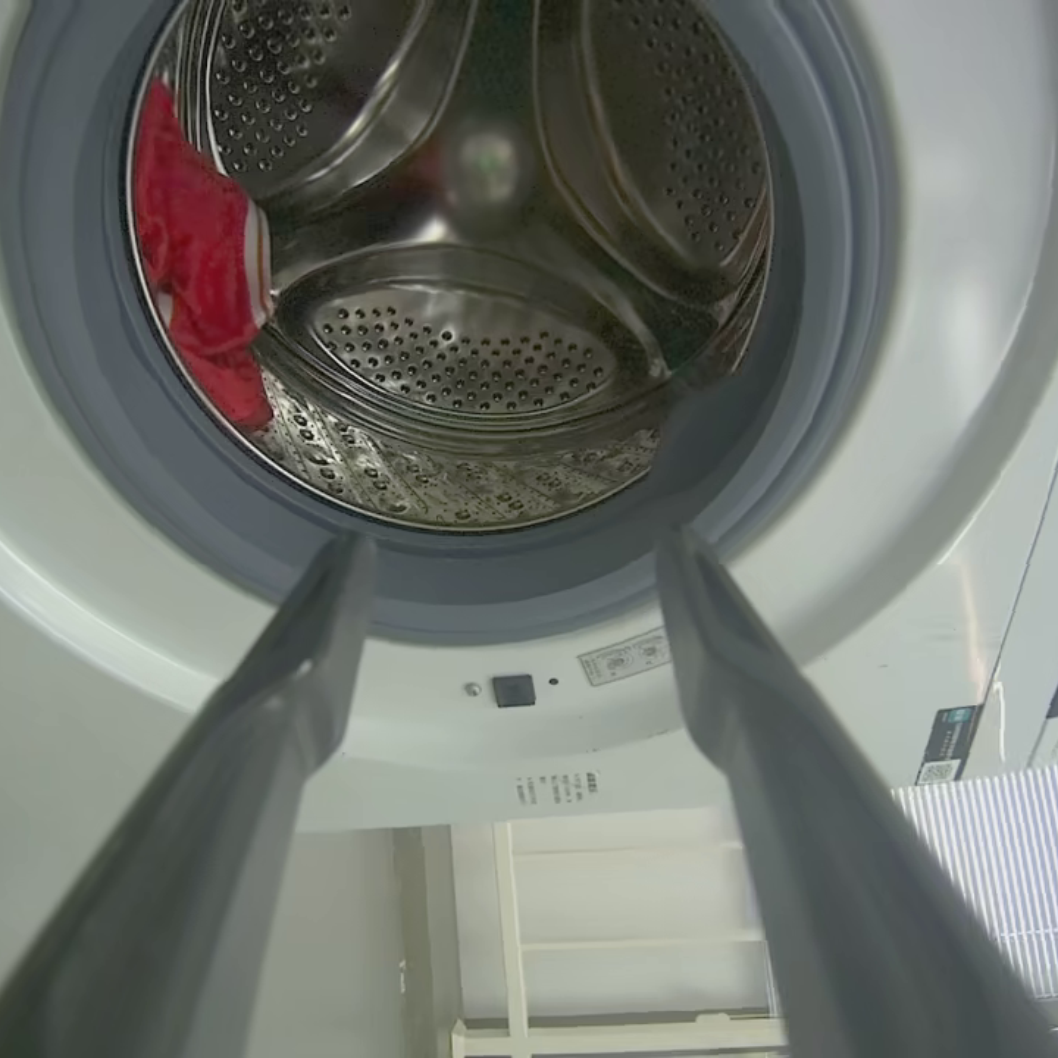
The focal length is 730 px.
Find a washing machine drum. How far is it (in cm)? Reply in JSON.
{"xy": [560, 372], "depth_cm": 71.0}
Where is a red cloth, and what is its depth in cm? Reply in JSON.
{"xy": [200, 218], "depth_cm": 43.2}
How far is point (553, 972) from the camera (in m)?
2.107
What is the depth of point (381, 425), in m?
0.706
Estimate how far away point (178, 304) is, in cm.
43.8
